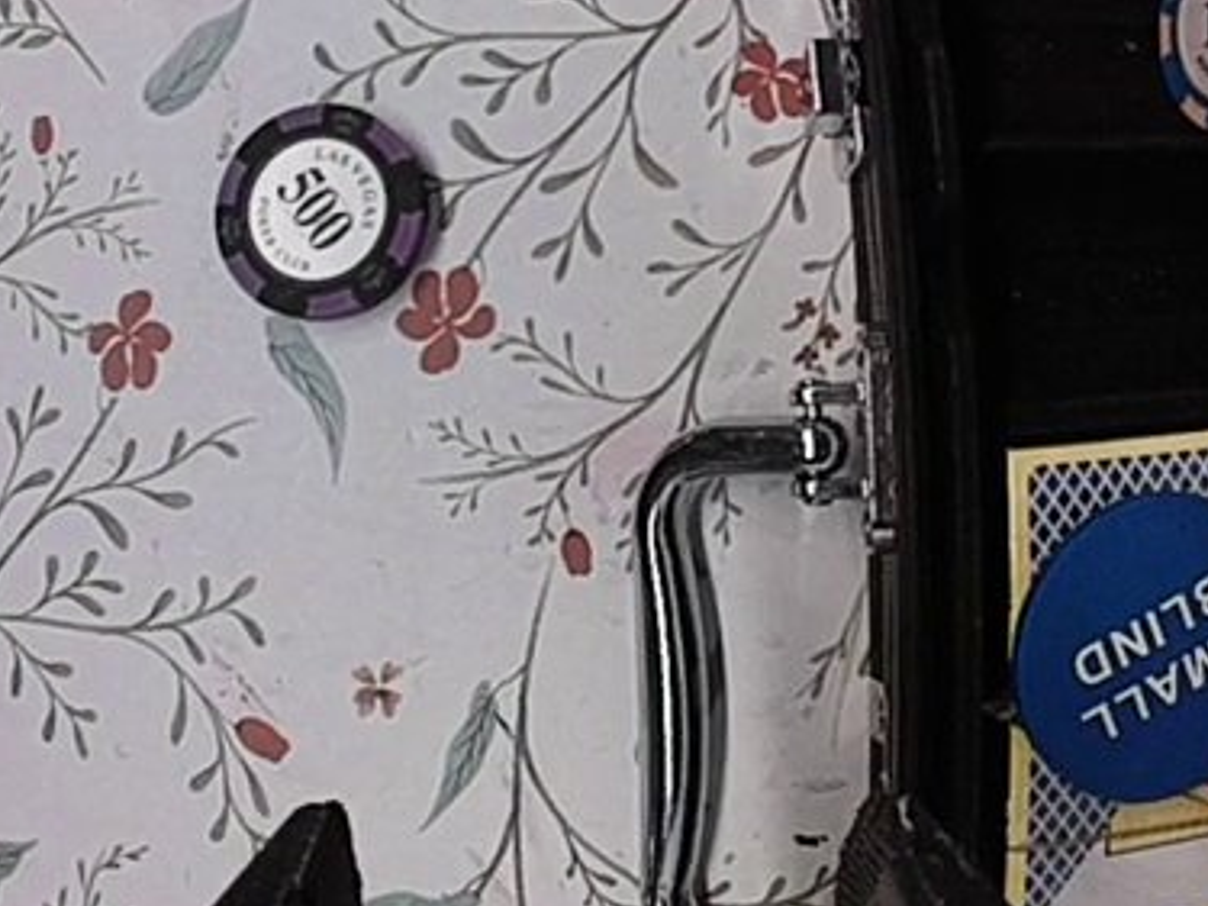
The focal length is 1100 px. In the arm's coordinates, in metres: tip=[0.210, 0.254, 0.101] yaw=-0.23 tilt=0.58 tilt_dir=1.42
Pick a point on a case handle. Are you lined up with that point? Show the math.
Case handle: pixel (681, 717)
Spot straight below the gripper: (630, 660)
Gap right in the image ≈ 0.008 m
Gap up in the image ≈ -0.008 m
Image right, in the arm's axes = (cos(yaw), sin(yaw)) = (cos(-0.23), sin(-0.23)) = (0.974, -0.228)
Image up, in the arm's axes = (-sin(yaw), cos(yaw)) = (0.228, 0.974)
Move = gap right * image right + gap up * image up = 0.008 * (0.974, -0.228) + (-0.008) * (0.228, 0.974) = (0.006, -0.010) m
Goal = tip + move = (0.210, 0.254) + (0.006, -0.010) = (0.216, 0.244) m
Distance to move = sqrt(0.006^2 + (-0.010)^2) = 0.012 m
Lined up (within 0.02 m)? 0.012 < 0.02, so yes
